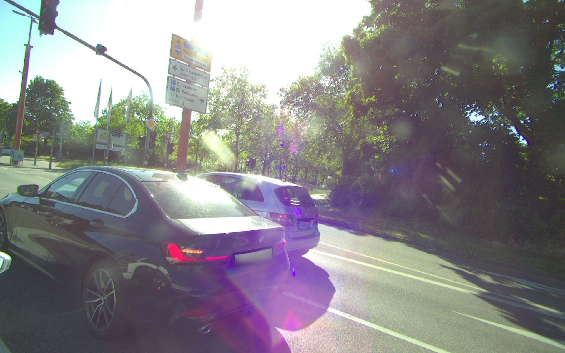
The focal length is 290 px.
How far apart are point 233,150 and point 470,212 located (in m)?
28.1

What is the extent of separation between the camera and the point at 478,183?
14.0m

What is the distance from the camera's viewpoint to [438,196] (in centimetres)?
1353

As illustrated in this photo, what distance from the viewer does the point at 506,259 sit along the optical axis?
352 inches

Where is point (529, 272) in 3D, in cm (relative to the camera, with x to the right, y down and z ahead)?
(687, 237, 812)

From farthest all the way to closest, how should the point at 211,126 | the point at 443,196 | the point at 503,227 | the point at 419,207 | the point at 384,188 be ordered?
the point at 211,126
the point at 384,188
the point at 419,207
the point at 443,196
the point at 503,227

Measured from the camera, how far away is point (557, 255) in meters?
9.63

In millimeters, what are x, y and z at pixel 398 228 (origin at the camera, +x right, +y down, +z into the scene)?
(4977, 1825, 12607)

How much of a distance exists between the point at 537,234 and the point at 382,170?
7.84 meters

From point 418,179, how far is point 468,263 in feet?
18.5

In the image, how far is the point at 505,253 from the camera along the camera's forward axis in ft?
32.1

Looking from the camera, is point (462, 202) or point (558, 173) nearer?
point (462, 202)

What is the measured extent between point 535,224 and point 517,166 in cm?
524

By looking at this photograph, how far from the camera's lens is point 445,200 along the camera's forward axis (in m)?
13.3

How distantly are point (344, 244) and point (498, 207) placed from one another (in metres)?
7.30

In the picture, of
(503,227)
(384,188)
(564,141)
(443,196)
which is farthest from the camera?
(384,188)

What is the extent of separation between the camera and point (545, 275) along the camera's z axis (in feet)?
25.9

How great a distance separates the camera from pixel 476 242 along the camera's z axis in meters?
11.0

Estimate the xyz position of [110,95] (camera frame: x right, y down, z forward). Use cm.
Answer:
(-2159, -1065, 3609)

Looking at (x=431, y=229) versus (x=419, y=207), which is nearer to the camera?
(x=431, y=229)

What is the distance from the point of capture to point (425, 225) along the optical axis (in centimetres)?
1259

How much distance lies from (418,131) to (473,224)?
4.18 metres

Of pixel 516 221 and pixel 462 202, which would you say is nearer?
pixel 516 221
